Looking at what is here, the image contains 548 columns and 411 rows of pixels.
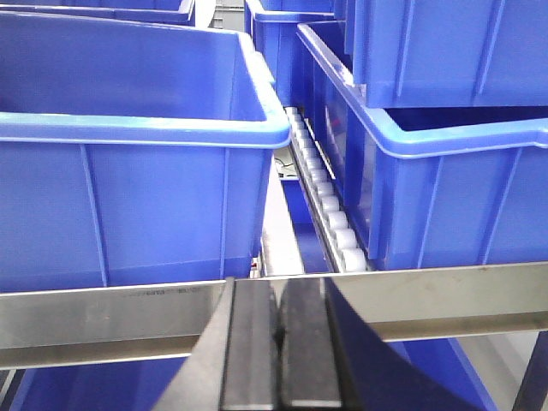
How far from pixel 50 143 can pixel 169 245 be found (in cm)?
12.4

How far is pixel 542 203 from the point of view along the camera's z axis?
0.385 meters

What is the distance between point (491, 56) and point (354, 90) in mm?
124

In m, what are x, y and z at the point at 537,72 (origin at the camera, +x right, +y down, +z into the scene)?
(0.230, -0.104, 0.372)

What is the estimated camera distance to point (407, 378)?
72 mm

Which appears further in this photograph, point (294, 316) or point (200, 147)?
point (200, 147)

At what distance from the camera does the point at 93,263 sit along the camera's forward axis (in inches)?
14.08

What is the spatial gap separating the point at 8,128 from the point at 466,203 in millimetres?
360

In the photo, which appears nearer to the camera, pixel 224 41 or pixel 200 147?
pixel 200 147

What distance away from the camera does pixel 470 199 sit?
0.373m

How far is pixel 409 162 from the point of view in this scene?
34.5cm

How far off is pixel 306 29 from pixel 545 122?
17.03 inches

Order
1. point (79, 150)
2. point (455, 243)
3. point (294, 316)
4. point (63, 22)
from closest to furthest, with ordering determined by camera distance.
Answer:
point (294, 316), point (79, 150), point (455, 243), point (63, 22)

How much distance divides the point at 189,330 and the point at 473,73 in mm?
346

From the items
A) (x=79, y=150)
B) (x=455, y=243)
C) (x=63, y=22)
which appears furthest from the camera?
(x=63, y=22)

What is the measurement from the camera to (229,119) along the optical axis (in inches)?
25.29

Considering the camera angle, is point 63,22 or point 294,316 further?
point 63,22

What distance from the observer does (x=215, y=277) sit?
39.4 cm

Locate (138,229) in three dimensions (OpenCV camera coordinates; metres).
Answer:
(-0.111, 0.032, 0.348)

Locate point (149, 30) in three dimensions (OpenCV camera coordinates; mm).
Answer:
(-170, -220, 583)

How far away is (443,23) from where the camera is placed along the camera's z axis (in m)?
0.348

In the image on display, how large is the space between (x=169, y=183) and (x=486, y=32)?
287 millimetres

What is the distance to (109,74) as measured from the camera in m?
0.596
